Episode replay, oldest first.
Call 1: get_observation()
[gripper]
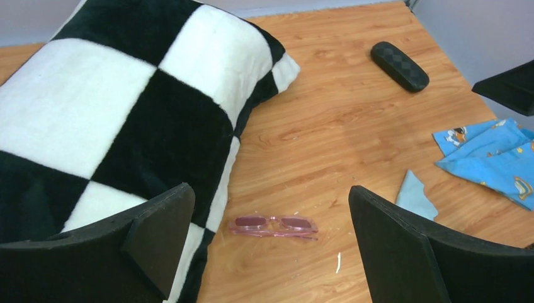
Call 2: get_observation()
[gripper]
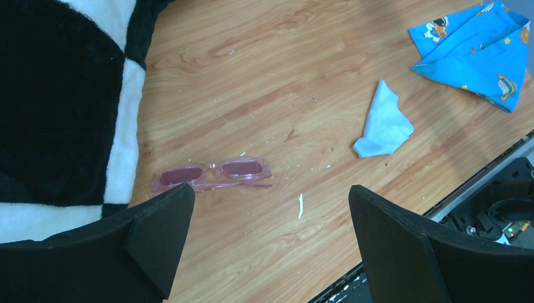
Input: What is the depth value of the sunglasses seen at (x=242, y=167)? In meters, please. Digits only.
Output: 0.346
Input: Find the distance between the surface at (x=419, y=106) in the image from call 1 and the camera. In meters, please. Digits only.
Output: 0.641
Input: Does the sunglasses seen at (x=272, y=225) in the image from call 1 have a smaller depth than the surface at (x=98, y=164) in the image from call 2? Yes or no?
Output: No
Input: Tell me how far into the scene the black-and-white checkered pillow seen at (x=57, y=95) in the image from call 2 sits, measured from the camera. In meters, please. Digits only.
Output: 0.201
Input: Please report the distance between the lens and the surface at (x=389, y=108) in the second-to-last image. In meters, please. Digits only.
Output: 0.625
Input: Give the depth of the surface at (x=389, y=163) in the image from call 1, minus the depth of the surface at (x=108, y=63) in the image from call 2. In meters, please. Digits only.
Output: 0.317
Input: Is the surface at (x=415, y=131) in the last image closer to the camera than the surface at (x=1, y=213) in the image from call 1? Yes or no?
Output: No
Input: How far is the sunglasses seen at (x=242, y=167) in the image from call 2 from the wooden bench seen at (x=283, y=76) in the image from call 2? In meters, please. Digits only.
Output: 0.159
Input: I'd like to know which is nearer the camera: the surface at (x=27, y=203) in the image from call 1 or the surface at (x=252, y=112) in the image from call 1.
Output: surface at (x=27, y=203) in the image from call 1
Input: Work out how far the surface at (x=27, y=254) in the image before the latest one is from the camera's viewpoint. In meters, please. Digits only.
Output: 0.050
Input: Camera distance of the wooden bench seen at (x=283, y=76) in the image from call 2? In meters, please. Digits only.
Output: 0.409
